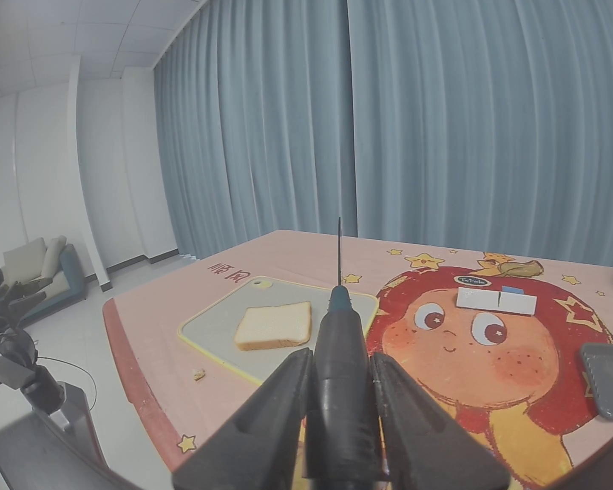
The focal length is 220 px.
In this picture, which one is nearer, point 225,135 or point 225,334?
point 225,334

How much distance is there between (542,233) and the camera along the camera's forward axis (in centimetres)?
59.4

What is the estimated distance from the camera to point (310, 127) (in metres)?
1.131

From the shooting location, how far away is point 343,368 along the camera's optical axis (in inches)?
2.77

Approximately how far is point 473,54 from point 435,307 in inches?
40.44

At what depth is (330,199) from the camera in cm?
122.0

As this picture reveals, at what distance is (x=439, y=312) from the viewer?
0.872 ft

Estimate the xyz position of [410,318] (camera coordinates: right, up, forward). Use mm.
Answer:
(137, -101, 268)

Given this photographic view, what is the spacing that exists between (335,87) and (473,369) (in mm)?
1220

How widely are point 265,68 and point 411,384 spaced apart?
1.697 metres

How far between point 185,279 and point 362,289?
0.394m

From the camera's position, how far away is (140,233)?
117.43 inches

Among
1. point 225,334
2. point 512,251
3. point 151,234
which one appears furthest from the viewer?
point 151,234

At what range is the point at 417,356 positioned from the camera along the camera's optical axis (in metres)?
0.206

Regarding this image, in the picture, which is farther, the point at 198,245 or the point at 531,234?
the point at 198,245

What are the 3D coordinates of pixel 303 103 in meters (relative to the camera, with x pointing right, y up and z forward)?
(-0.040, 0.805, 1.134)

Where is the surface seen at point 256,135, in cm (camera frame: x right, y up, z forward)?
(-37.1, 76.9, 147.1)

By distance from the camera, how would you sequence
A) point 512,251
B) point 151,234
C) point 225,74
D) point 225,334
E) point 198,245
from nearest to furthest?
1. point 225,334
2. point 512,251
3. point 225,74
4. point 198,245
5. point 151,234

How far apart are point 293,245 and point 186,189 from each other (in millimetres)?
2387

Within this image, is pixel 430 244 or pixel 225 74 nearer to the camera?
pixel 430 244

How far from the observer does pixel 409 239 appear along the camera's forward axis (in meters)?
1.010

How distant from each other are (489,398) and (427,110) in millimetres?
1045

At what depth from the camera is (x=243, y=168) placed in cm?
166.3
